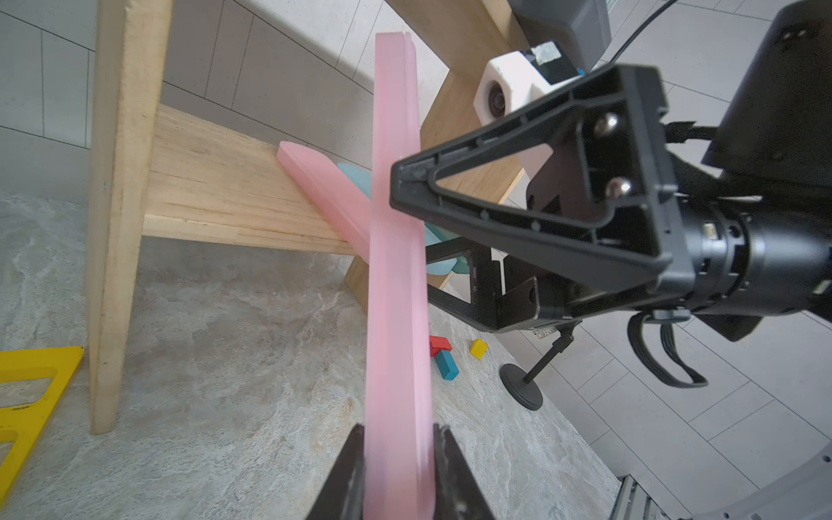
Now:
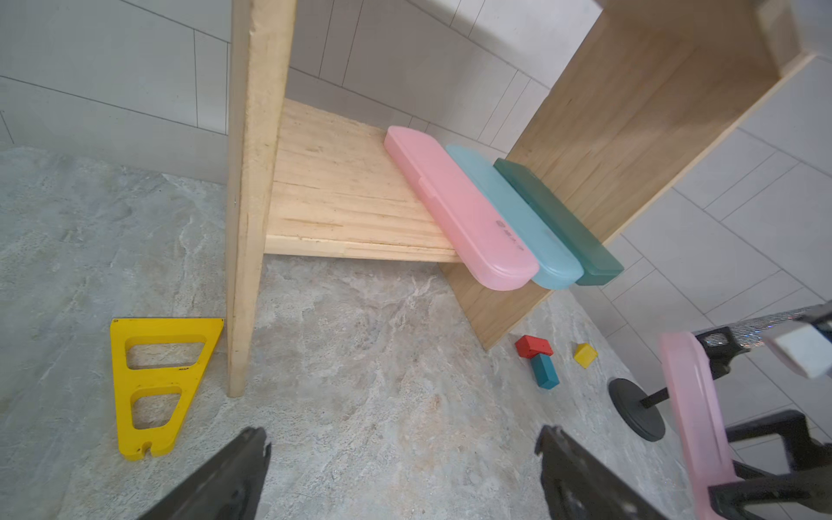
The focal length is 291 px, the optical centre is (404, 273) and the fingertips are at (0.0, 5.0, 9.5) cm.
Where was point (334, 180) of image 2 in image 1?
[223, 178]
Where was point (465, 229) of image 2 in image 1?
[352, 220]
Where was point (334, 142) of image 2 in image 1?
[222, 148]
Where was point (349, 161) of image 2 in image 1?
[239, 166]
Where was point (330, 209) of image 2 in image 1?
[219, 200]
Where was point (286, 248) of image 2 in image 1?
[169, 230]
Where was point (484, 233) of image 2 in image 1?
[369, 223]
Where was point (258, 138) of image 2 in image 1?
[134, 108]
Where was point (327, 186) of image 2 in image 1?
[215, 182]
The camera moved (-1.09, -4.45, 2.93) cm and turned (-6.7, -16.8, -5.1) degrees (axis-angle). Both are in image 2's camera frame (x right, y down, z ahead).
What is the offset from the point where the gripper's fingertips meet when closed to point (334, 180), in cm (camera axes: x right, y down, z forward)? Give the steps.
Same point in image 1: (223, 178)
Lens distortion: small
Without the rotation = (223, 178) rotated by (6.7, 16.8, 5.1) degrees = (330, 142)
Parallax in y = 142 - 180 = -38 px
Pixels from centre = 142 - 273 = -131 px
Depth = (focal length × move down - pixels from centre × move ahead) / parallax = (291 × (-4.45) - (-131) × 2.93) / (-38) = (-1294.95 - (-383.83)) / (-38) = -911.12 / (-38) = 24.0 cm
Right of the camera ≈ -5.7 cm
Down from the camera ≈ -7.2 cm
From the fingertips = (right, down, depth) - fingertips = (-5.7, -7.2, 24.0) - (0.0, 5.0, 9.5) = (-5.7, -12.2, 14.5) cm
Between the fingers? no
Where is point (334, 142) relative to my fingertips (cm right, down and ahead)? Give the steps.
Same point in image 1: (222, 148)
Lens distortion: small
Without the rotation = (222, 148) rotated by (6.7, 16.8, 5.1) degrees = (330, 112)
Parallax in y = 112 - 142 = -30 px
Pixels from centre = 112 - 273 = -161 px
Depth = (focal length × move down - pixels from centre × move ahead) / parallax = (291 × (-4.45) - (-161) × 2.93) / (-30) = (-1294.95 - (-471.73)) / (-30) = -823.22 / (-30) = 27.4 cm
Right of the camera ≈ -6.6 cm
Down from the camera ≈ -11.5 cm
From the fingertips = (right, down, depth) - fingertips = (-6.6, -11.5, 27.4) - (0.0, 5.0, 9.5) = (-6.6, -16.5, 17.9) cm
Between the fingers? no
